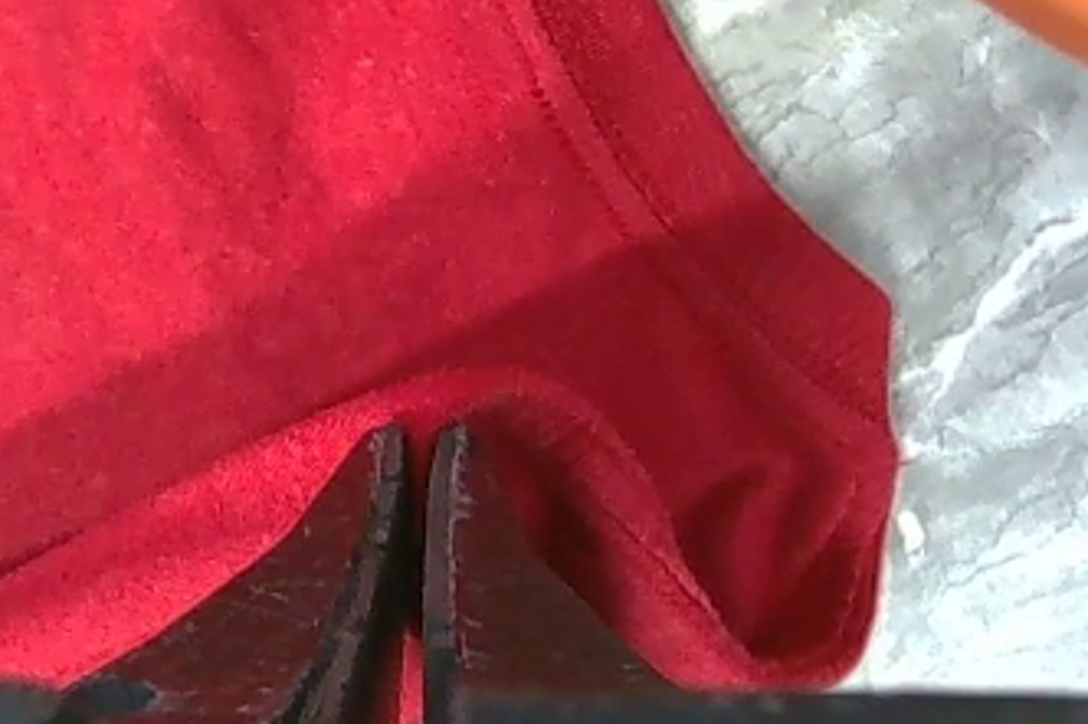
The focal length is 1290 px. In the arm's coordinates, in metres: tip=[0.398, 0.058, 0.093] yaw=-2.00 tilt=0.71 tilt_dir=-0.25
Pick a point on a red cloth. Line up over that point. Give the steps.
Red cloth: at (37, 47)
Where the gripper would land: (512, 330)
Offset right in the picture: about -0.084 m
Offset up in the picture: about 0.049 m
Picture right, in the arm's axes = (cos(yaw), sin(yaw)) = (cos(-2.00), sin(-2.00)) = (-0.416, -0.909)
Picture up, in the arm's axes = (-sin(yaw), cos(yaw)) = (0.909, -0.416)
Move = offset right * picture right + offset up * picture up = -0.084 * (-0.416, -0.909) + 0.049 * (0.909, -0.416) = (0.079, 0.056) m
New position = tip + move = (0.398, 0.058) + (0.079, 0.056) = (0.477, 0.114) m
Length of the move = sqrt(0.079^2 + 0.056^2) = 0.097 m
Lined up to begin with (within 0.02 m)? 0.097 >= 0.02, so no
